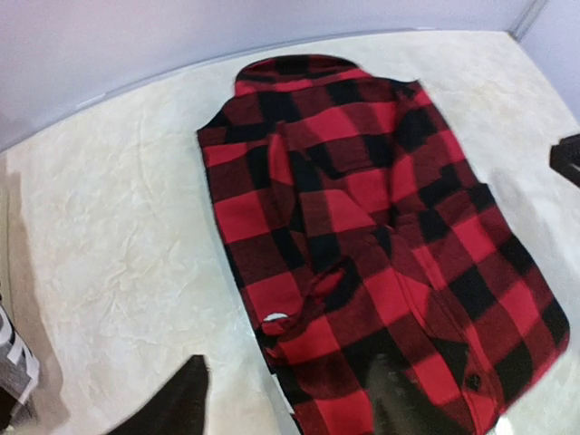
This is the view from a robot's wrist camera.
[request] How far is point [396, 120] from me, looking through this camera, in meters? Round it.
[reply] Close to 0.30 meters.
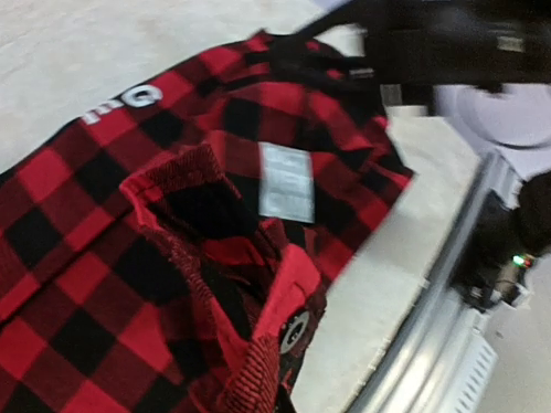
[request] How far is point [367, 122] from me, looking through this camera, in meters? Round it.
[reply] Close to 0.44 meters.
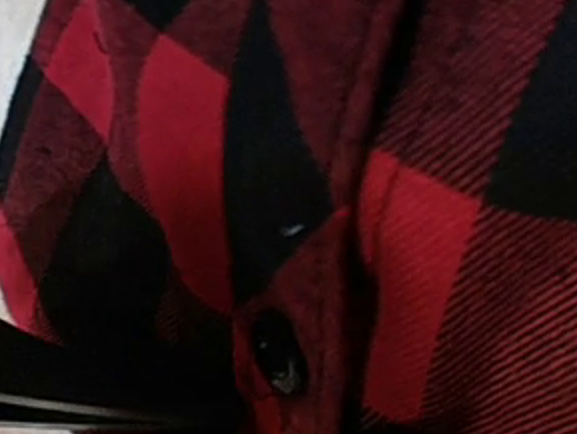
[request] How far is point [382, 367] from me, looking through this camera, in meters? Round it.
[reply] Close to 0.09 meters.
